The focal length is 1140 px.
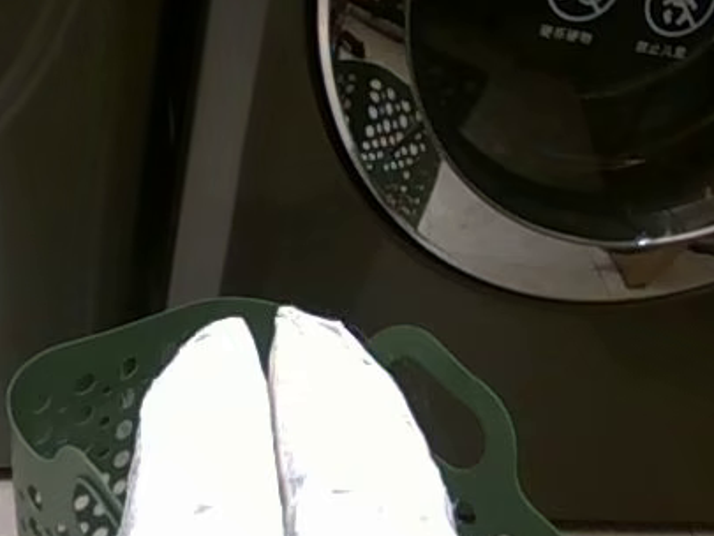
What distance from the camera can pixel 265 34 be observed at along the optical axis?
880 millimetres

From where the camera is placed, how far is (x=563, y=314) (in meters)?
1.053

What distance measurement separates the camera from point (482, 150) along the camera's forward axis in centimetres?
94.6

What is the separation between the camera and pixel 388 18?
0.870 meters

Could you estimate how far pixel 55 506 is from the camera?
706 millimetres

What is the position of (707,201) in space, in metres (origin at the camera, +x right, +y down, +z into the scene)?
(0.281, -0.051, 1.005)

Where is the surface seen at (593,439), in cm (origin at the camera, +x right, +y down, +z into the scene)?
(22.5, 16.9, 114.9)

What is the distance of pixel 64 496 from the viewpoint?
69.1 centimetres

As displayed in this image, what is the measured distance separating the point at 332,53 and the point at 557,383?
0.402 metres

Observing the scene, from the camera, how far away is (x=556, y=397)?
1109 mm

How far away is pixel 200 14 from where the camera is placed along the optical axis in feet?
2.933

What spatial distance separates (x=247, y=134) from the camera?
927mm

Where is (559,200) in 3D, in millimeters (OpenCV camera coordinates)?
(160, -53, 984)
